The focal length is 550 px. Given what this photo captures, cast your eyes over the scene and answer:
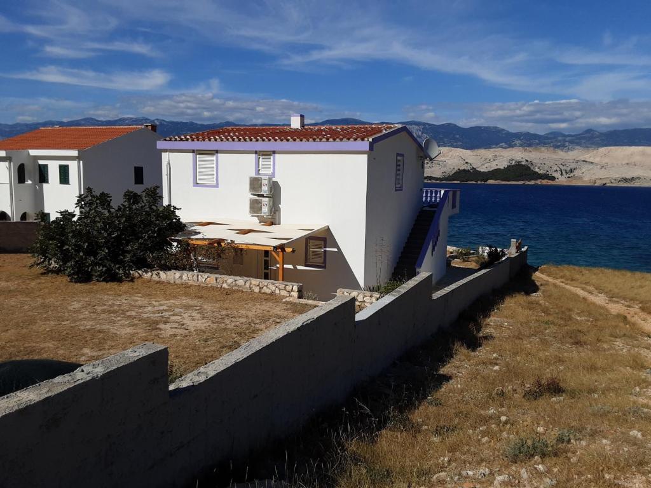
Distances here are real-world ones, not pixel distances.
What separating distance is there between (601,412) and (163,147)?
622 inches

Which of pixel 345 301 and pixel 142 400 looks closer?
pixel 142 400

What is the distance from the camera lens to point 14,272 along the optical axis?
1584 centimetres

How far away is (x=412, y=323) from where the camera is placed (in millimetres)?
11469

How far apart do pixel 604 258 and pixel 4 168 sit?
45.2 metres

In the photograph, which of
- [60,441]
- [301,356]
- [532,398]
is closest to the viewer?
[60,441]

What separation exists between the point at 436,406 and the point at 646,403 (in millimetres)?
3203

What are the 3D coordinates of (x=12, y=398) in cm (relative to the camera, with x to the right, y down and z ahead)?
(-216, 107, 382)

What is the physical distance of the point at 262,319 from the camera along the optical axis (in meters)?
10.9

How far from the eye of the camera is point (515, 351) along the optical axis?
1222cm

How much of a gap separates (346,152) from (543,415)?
10481 mm

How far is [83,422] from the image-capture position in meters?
4.22

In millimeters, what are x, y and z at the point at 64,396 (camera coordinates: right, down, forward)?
(-1902, 1110, 4027)

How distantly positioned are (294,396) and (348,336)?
63.9 inches

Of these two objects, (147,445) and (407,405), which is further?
(407,405)

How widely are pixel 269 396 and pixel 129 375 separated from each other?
2.25 metres

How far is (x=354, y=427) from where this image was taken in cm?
700

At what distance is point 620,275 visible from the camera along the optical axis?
100ft

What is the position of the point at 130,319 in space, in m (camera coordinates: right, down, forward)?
(-3.76, 1.46, 10.62)

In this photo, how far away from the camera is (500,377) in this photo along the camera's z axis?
9.99m

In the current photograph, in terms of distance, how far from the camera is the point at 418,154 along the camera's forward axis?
22266 mm

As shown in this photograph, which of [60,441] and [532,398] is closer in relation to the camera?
[60,441]

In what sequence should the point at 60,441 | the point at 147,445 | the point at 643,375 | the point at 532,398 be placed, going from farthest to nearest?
1. the point at 643,375
2. the point at 532,398
3. the point at 147,445
4. the point at 60,441
